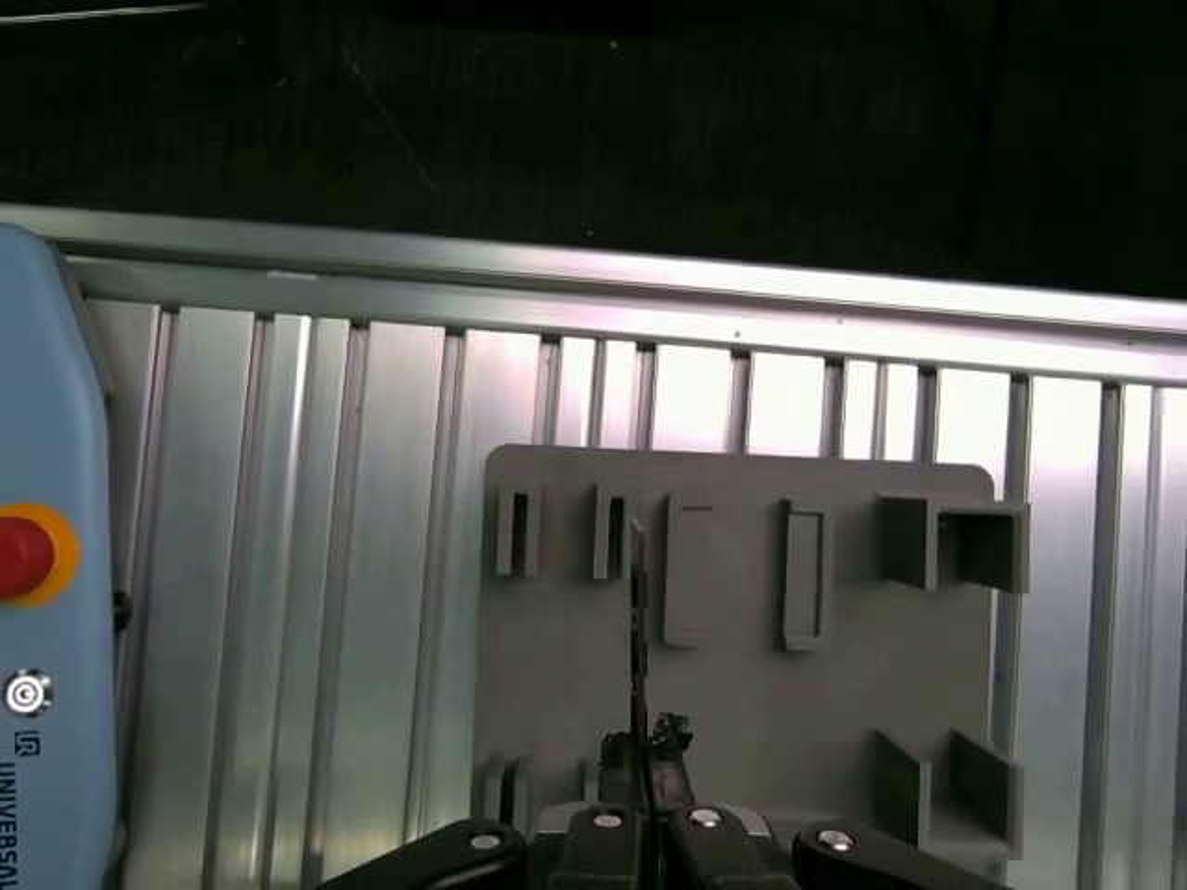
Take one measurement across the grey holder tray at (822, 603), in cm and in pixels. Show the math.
Real size: about 20.7 cm
Opposite edges: (479, 641), (990, 664)
Size in the image = sqrt((990 - 479)^2 + (664 - 641)^2) = 512 px
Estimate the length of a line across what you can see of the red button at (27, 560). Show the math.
Real size: about 2.5 cm
Opposite edges: (27, 520), (27, 594)
Size in the image = 594 - 520 = 74 px
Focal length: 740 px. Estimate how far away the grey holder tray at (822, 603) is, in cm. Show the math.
Depth = focal length * real size / size in the image = 740 * 20.7 / 512 = 29.9 cm
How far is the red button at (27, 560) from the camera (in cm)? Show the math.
Depth = focal length * real size / size in the image = 740 * 2.5 / 74 = 25.0 cm
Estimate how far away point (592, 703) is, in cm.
29.2
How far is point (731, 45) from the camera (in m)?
1.10
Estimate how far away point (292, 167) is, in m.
1.07
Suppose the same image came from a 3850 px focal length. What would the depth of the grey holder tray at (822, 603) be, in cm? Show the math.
Depth = focal length * real size / size in the image = 3850 * 20.7 / 512 = 155.7 cm
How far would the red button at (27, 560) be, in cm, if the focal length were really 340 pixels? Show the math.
Depth = focal length * real size / size in the image = 340 * 2.5 / 74 = 11.5 cm
